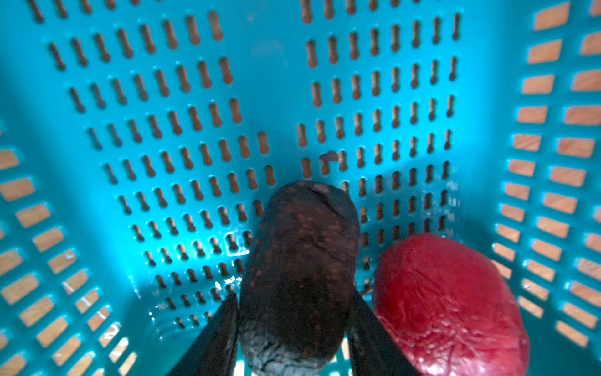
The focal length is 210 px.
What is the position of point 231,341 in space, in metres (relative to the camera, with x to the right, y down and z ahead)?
(-0.023, 0.057, 0.080)

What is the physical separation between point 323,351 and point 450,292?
5.2cm

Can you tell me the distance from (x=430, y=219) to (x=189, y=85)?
0.139m

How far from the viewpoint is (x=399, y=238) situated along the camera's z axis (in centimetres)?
12.2

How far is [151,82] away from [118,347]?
12.8 cm

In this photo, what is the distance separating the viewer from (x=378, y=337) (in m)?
0.066

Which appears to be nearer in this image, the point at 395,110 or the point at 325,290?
the point at 325,290

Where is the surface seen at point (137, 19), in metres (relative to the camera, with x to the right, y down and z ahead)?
(-0.060, -0.058, 0.081)

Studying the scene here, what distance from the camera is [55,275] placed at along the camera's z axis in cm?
8.8

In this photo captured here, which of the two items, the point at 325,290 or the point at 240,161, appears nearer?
the point at 325,290

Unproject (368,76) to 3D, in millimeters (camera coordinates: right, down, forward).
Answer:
(34, -43, 94)

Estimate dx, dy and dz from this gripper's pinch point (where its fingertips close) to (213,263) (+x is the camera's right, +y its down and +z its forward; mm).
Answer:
(-44, -7, 24)

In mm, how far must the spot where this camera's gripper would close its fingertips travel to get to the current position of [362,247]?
52

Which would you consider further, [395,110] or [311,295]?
[395,110]

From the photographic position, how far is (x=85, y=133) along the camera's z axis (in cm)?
9.2

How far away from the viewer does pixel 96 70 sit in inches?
3.36

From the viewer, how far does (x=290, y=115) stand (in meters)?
0.097

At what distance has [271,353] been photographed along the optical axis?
7.3 centimetres

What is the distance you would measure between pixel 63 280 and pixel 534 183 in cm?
20.6

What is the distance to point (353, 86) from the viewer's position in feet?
0.317

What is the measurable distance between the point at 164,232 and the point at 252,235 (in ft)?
0.148

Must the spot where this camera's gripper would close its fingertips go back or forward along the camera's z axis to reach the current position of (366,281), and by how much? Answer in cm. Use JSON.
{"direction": "forward", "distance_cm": 3.7}

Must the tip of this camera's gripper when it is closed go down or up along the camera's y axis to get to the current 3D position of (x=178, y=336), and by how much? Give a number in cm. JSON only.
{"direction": "down", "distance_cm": 4.0}

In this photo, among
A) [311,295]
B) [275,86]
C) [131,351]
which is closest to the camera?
[311,295]

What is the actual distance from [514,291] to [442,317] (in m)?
0.067

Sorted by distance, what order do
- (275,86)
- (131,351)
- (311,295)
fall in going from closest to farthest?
(311,295) < (275,86) < (131,351)

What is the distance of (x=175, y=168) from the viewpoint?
100mm
